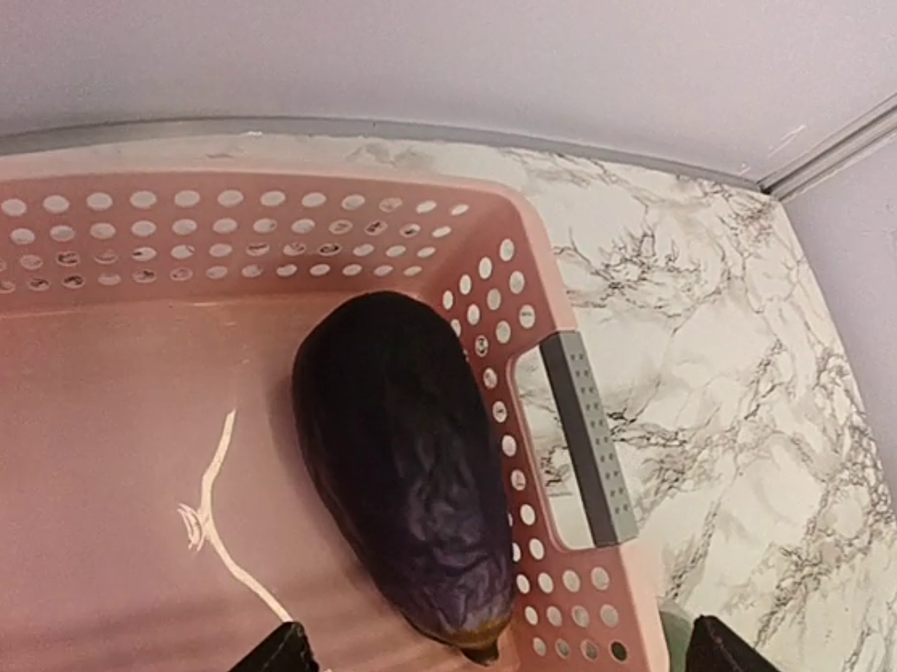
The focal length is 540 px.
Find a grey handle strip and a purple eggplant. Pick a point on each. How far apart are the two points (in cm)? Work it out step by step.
Grey handle strip: pixel (578, 406), depth ≈ 19.1 cm
Purple eggplant: pixel (400, 452), depth ≈ 17.3 cm
Offset across the image ≈ 6.2 cm
Depth offset = 19.1 - 17.3 = 1.8 cm
Straight-line distance = √(offset across the image² + depth offset²) = √(6.2² + 1.8²) = 6.5 cm
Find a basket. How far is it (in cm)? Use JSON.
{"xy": [153, 527], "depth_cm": 17.1}
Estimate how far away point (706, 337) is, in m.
0.396
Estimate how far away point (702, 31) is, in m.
0.311
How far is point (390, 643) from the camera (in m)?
0.202
